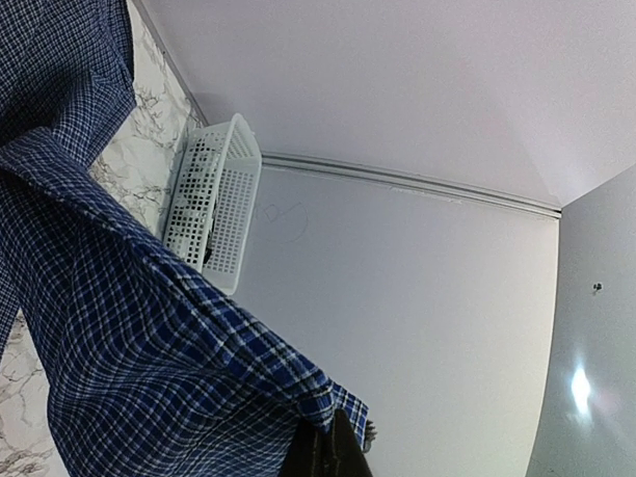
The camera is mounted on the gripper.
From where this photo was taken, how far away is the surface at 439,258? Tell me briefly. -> 32.7 inches, roughly.
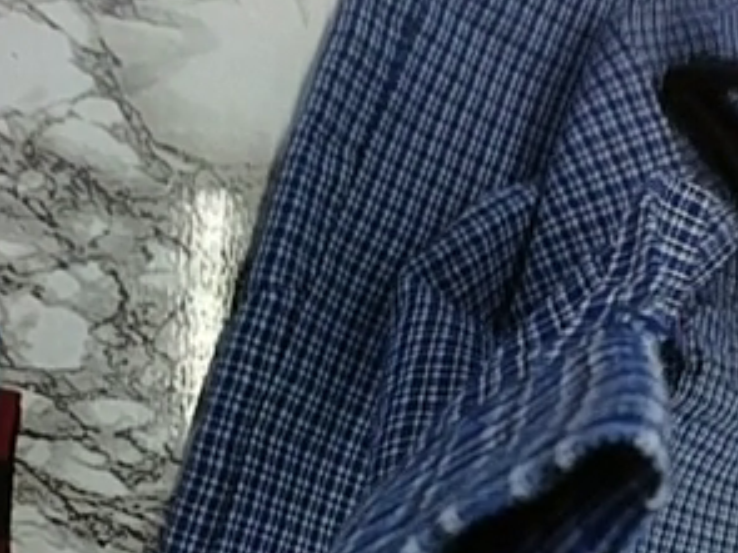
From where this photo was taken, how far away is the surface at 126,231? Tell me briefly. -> 10.9 inches, roughly.
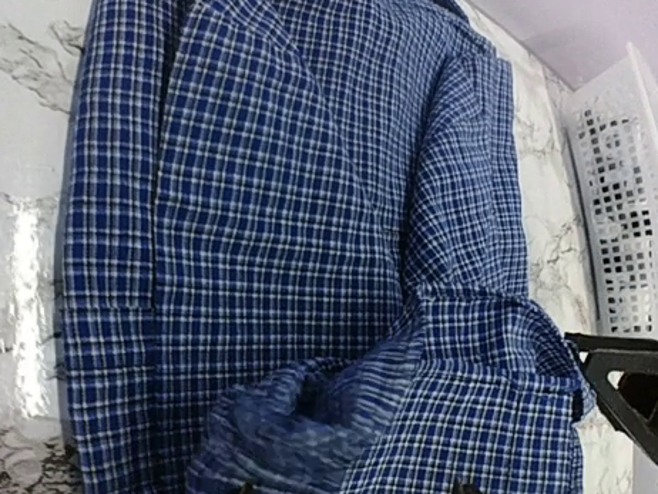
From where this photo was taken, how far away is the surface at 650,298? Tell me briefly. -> 15.6 inches, roughly.
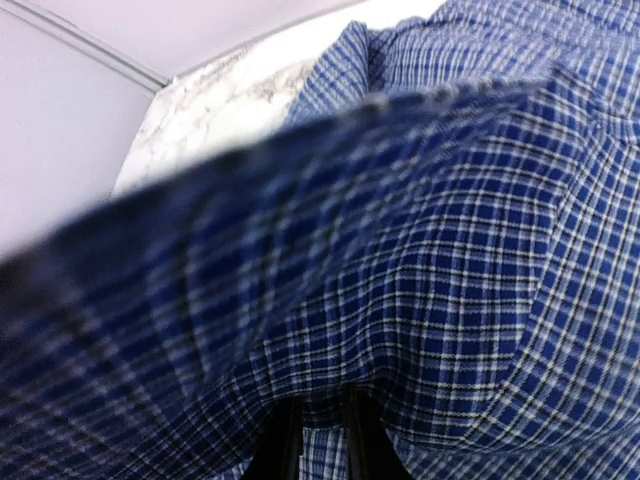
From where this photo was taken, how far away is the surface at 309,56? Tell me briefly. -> 9.5 inches, roughly.
